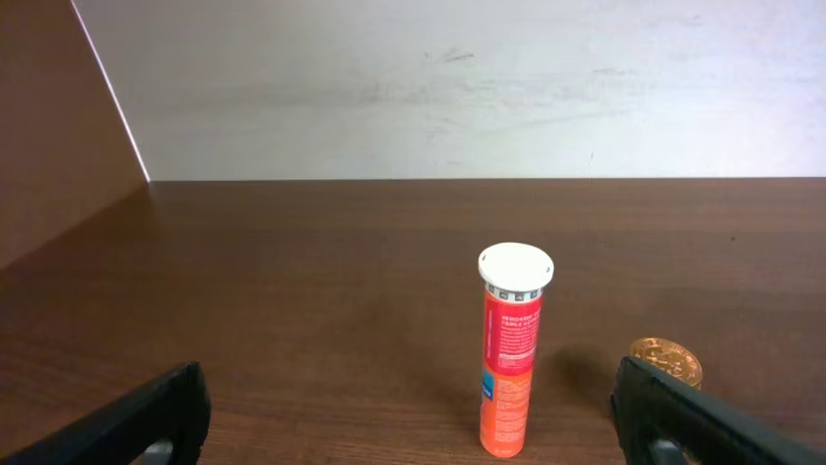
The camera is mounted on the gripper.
Prompt: What's the sideways correction so the jaws line up with the white cap? (Unit: cm)
Response: right by 4.5 cm

Prompt: Along the approach vector, what's the offset from the TCP to the white cap? (Unit: cm)
Response: around 9.3 cm

